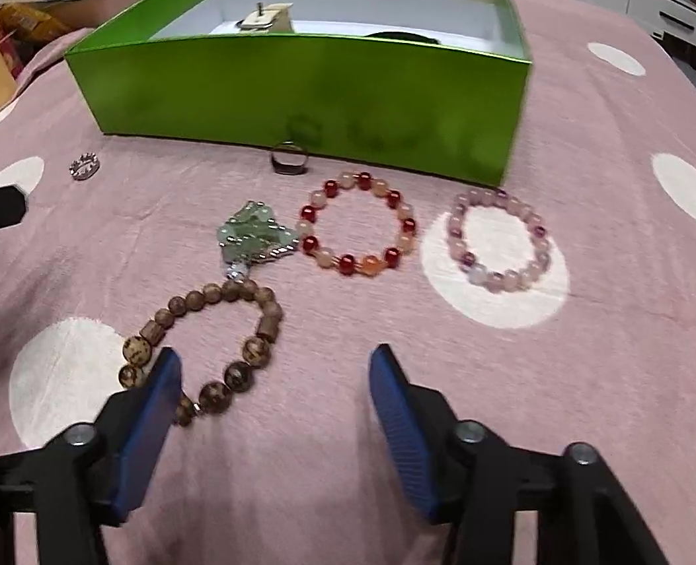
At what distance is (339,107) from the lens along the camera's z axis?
0.187 m

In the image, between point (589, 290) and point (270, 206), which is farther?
point (270, 206)

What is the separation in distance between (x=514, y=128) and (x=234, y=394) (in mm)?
167

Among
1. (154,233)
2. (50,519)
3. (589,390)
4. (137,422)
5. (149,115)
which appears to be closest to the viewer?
(50,519)

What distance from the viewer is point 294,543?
11.5 centimetres

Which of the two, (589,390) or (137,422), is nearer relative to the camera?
(137,422)

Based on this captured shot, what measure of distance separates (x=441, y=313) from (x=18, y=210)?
0.192 metres

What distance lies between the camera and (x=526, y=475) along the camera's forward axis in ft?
0.237

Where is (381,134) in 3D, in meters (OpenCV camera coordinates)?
(0.019, -0.073, 0.195)

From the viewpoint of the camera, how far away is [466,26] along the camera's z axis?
0.980 ft

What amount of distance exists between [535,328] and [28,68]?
568 mm

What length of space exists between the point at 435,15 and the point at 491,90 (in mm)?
206

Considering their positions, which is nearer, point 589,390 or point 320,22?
point 589,390

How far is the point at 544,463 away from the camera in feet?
0.250

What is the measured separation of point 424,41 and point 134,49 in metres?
0.194

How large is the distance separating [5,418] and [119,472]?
133 millimetres

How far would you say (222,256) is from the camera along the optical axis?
18.0 centimetres

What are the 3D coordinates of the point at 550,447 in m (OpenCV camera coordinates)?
(0.078, 0.062, 0.131)

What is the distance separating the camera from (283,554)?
4.45 inches

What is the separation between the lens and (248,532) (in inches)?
4.61

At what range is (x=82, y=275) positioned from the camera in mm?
175

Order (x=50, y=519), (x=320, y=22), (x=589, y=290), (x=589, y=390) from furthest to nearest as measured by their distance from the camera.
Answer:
(x=320, y=22)
(x=589, y=290)
(x=589, y=390)
(x=50, y=519)

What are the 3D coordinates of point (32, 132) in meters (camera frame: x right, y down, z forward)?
(-0.273, -0.131, 0.260)
